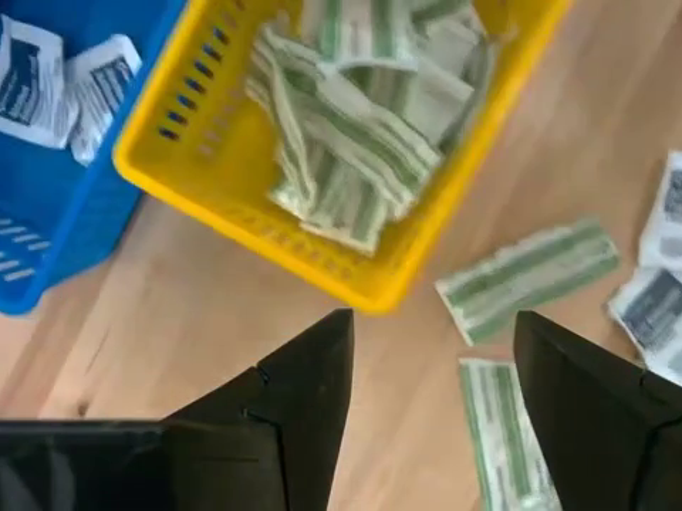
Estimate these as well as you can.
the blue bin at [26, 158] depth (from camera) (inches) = 8
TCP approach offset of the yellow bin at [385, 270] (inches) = 3
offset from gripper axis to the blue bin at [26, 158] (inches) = left 7 and up 1
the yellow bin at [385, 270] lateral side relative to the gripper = left
